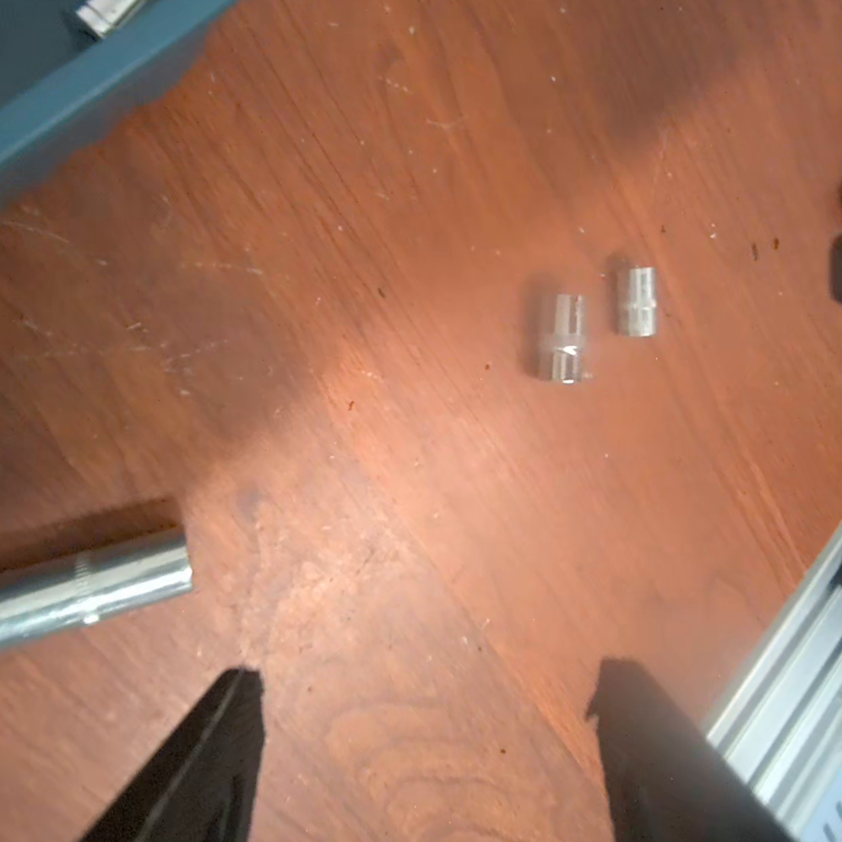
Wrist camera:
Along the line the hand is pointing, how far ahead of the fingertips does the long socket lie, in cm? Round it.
That'd be 3 centimeters.

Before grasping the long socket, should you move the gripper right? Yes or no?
No

